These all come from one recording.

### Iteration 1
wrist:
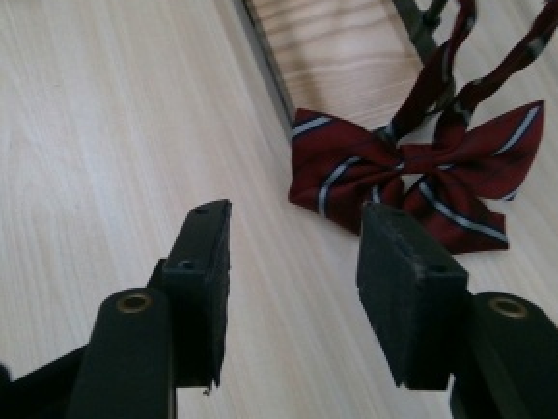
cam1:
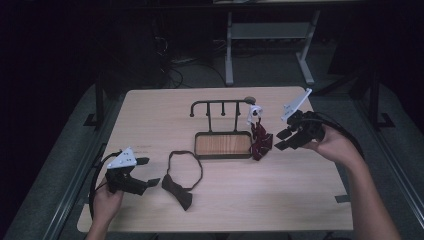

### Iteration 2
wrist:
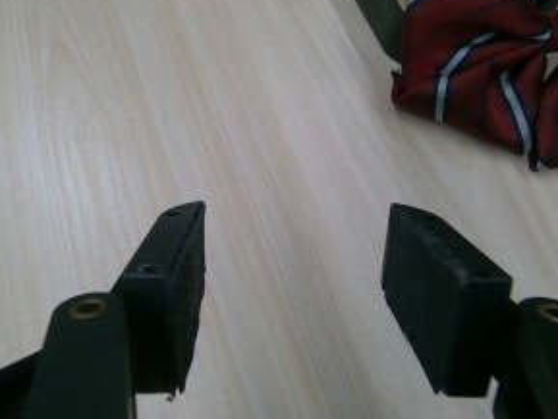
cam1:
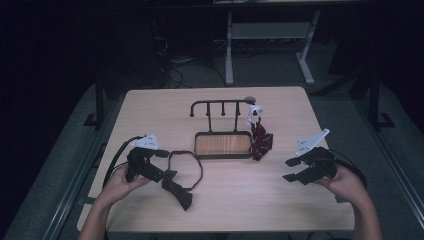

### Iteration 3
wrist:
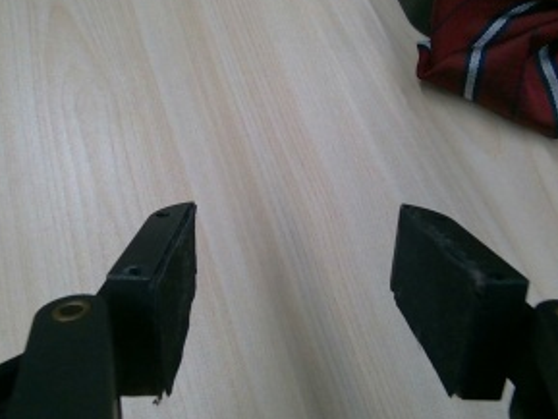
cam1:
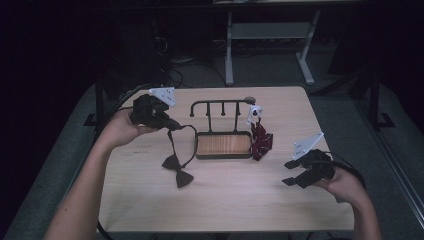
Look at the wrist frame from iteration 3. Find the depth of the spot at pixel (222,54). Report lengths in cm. 19.6 centimeters from the camera.
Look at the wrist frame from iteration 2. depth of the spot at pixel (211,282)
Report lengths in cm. 18.3 centimeters or so.
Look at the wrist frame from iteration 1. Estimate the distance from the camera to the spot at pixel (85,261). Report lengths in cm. Roughly 24.1 centimeters.
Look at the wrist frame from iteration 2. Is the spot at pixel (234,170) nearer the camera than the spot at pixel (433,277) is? No.
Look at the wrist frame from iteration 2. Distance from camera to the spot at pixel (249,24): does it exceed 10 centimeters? Yes.
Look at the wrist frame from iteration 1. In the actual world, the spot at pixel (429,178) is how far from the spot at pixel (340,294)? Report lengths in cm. Somewhere around 8.1 centimeters.
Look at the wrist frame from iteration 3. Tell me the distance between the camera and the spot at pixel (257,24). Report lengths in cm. About 20.0 centimeters.
